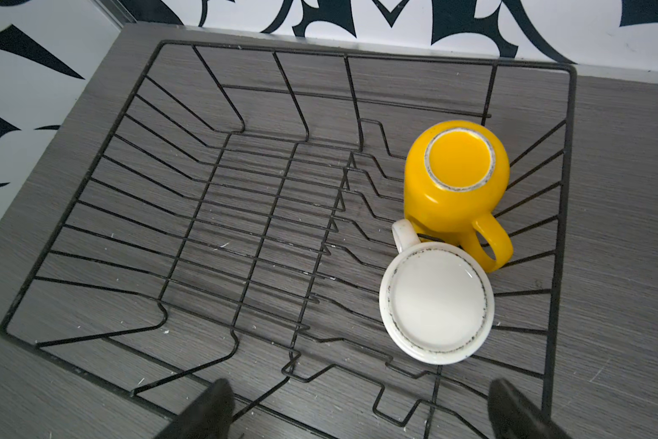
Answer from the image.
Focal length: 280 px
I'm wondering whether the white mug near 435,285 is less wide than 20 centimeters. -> Yes
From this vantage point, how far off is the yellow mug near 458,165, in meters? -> 0.215
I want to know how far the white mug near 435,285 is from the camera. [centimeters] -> 20.8
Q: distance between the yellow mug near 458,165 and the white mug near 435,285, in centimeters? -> 8.6
